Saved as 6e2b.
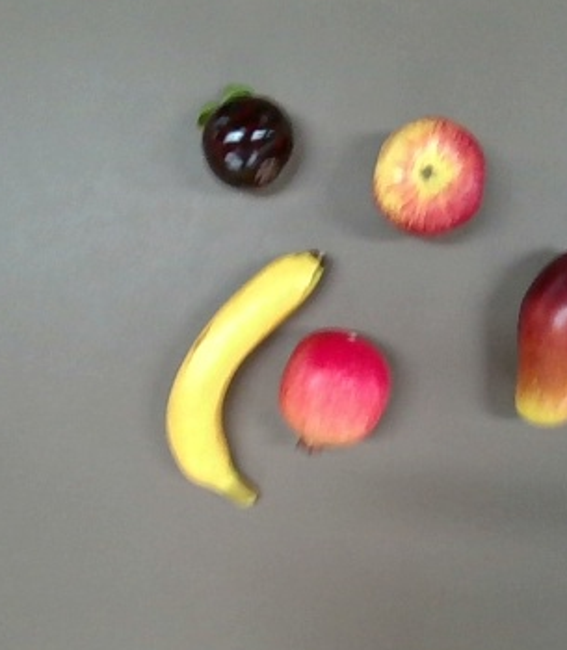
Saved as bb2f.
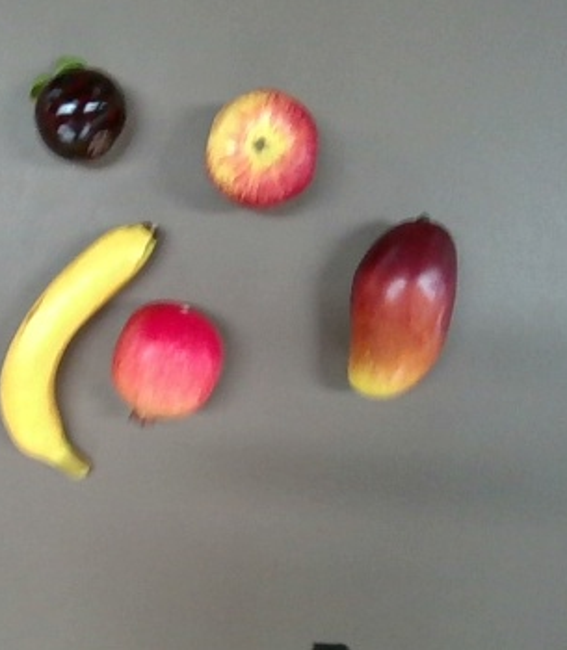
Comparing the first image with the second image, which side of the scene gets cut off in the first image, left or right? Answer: Right
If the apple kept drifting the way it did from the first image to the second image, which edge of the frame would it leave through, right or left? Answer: Left
